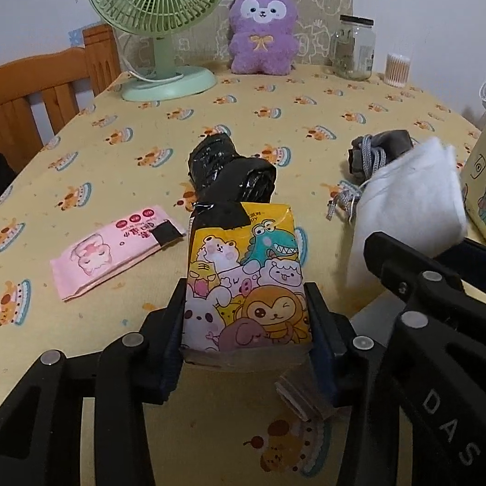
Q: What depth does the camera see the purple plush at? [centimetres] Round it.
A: 45 cm
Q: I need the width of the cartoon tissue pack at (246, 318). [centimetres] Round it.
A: 4 cm
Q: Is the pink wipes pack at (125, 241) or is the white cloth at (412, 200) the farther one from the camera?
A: The pink wipes pack
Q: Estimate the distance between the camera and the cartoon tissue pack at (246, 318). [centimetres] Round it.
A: 10 cm
